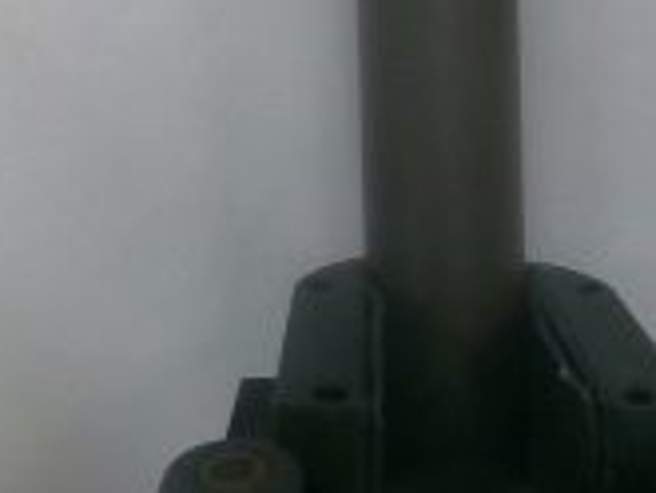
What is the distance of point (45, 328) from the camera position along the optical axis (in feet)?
0.399

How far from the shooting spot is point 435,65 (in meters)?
0.082

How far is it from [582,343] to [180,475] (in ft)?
0.121

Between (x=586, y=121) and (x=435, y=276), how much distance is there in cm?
4.0

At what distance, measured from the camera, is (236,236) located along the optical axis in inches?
4.64

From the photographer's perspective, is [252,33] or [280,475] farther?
[252,33]

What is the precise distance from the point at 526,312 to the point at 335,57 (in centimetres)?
4.7

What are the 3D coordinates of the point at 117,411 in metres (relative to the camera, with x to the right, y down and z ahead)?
(-0.029, 0.023, 0.120)

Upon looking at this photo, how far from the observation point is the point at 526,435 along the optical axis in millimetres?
86

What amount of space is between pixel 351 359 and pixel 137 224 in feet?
0.178

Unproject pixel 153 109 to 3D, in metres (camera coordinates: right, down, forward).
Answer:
(-0.024, -0.019, 0.120)

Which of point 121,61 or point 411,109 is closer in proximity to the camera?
point 411,109

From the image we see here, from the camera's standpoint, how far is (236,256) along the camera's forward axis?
0.386ft

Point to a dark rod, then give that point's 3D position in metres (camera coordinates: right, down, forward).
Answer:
(439, 41), at (0.011, -0.019, 0.082)

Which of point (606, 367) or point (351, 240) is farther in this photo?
point (351, 240)

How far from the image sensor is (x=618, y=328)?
7.9 cm

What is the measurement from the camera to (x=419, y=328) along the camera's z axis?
0.085 metres

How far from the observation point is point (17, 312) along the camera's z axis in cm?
12.2
